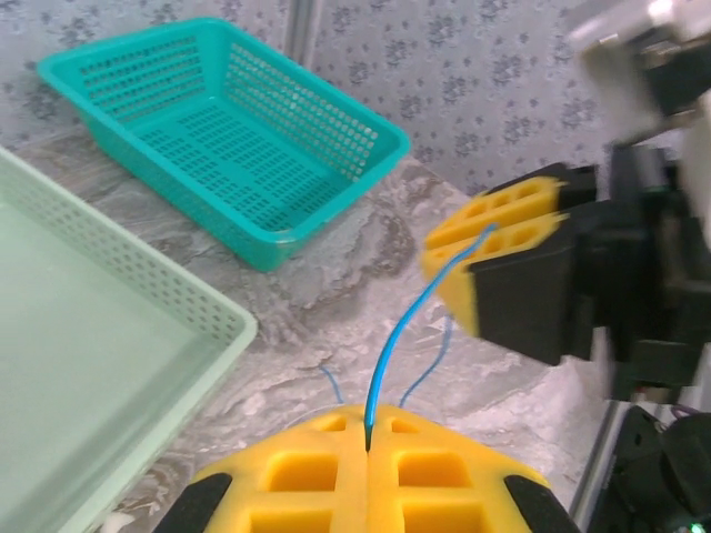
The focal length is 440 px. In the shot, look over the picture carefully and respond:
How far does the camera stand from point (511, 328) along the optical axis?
17.2 cm

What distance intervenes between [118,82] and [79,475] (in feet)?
1.445

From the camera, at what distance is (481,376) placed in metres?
0.481

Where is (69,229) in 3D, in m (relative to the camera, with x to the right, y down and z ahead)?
(-0.283, -0.037, 0.419)

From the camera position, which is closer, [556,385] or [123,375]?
[123,375]

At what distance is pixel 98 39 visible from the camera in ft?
1.723

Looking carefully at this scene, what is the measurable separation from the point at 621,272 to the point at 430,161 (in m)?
0.648

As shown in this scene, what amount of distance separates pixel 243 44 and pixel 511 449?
1.976 ft

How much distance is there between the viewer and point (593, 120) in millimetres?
576

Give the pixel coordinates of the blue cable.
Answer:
(388, 344)

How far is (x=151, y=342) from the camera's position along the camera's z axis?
1.332 ft

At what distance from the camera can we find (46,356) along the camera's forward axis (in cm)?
37.5

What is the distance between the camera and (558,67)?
0.569 metres

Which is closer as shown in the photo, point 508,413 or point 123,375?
point 123,375

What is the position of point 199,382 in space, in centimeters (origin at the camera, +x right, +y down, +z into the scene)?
(-11.8, 8.4, 31.7)

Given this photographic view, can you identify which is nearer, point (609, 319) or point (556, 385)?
point (609, 319)

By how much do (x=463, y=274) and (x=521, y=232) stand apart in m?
0.028

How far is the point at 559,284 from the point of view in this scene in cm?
15.2
